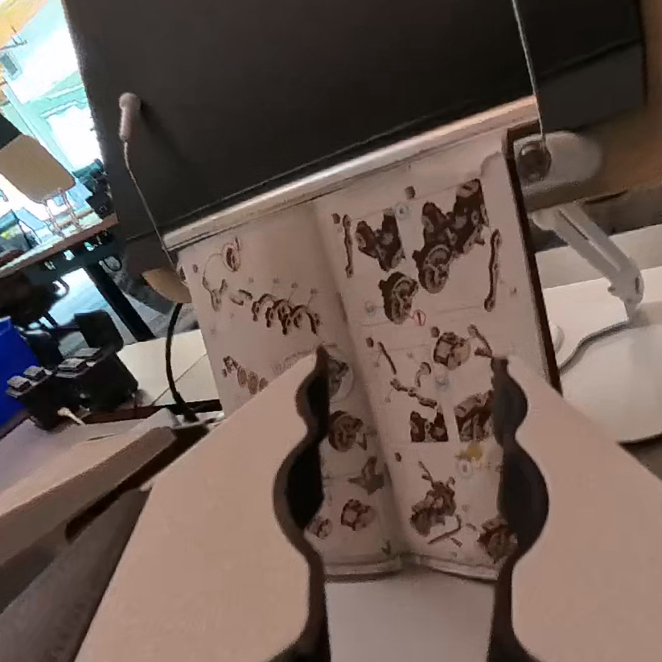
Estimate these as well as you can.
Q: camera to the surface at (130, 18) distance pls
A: approx. 359 mm
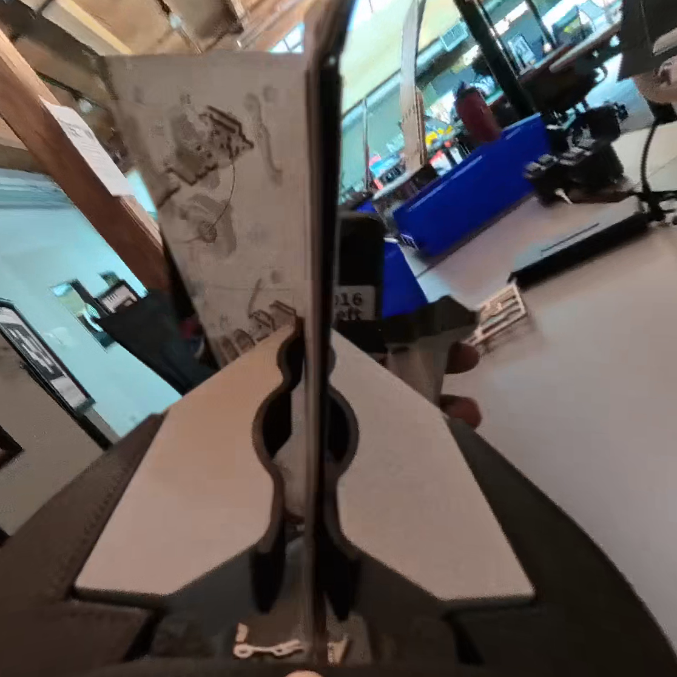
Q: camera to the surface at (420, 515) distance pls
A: approx. 74 mm
